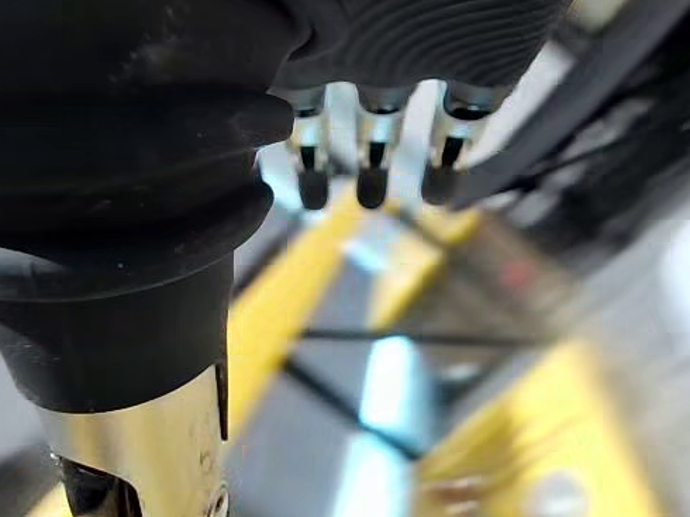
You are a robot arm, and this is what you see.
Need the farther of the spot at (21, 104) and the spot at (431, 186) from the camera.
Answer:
The spot at (431, 186).
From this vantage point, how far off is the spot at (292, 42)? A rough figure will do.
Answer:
Around 6 centimetres.
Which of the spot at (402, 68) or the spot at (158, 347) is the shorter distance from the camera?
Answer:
The spot at (158, 347).
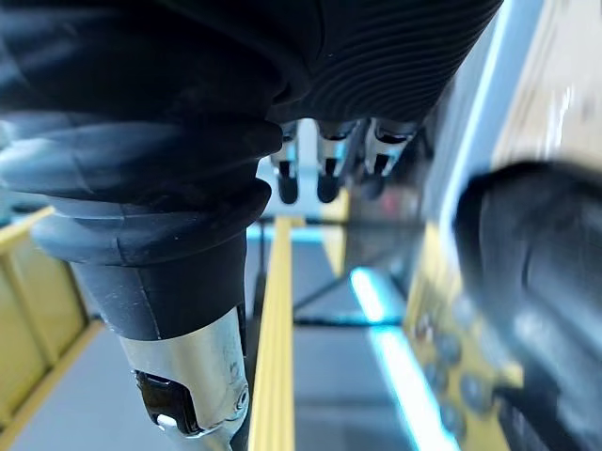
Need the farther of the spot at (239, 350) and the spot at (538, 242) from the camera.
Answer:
The spot at (538, 242).
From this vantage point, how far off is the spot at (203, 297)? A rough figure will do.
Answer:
Around 7 centimetres.
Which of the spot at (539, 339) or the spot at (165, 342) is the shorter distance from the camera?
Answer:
The spot at (165, 342).
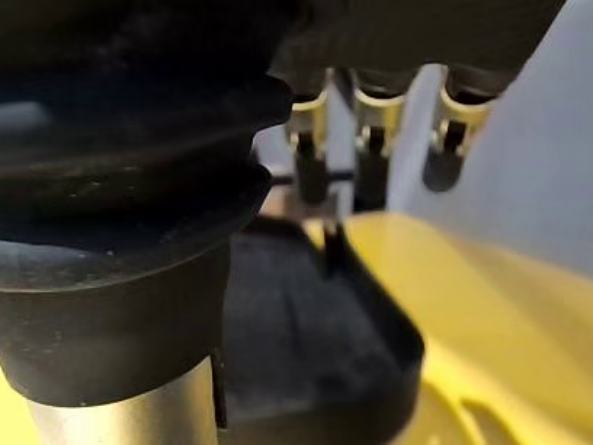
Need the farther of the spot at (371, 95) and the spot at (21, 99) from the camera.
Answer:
The spot at (371, 95).
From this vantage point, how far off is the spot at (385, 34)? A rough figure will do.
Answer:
Around 7 centimetres.
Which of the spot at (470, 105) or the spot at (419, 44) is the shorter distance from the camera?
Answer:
The spot at (419, 44).
